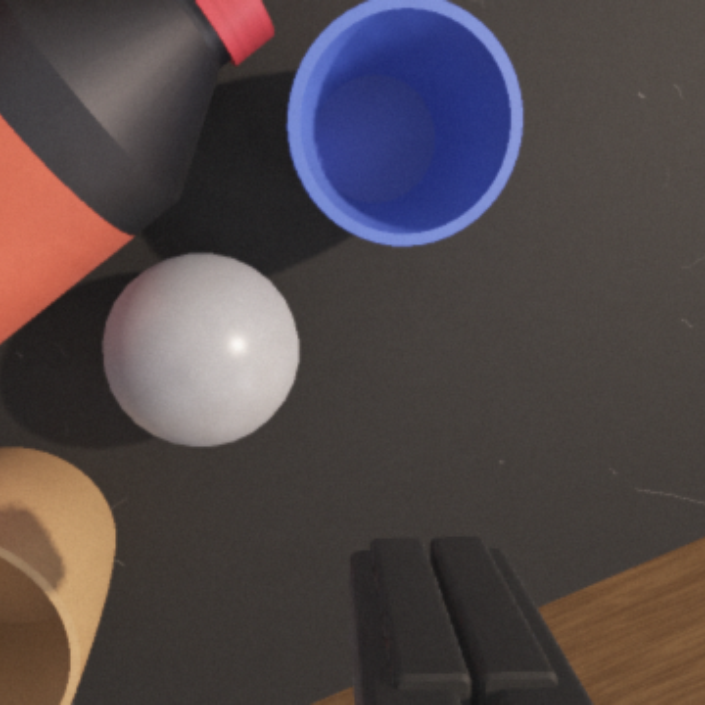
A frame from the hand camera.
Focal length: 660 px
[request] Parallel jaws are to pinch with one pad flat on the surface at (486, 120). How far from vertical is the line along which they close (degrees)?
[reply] 84°
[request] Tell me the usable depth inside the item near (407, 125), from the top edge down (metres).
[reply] 0.05 m
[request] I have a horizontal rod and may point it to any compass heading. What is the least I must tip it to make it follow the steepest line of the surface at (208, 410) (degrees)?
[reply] 23°
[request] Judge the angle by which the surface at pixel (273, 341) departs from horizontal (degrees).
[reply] 50°
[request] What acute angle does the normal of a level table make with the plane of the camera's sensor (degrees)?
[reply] 74°
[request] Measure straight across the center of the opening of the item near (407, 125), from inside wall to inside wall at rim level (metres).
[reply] 0.05 m
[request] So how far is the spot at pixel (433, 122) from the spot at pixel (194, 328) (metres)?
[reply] 0.11 m
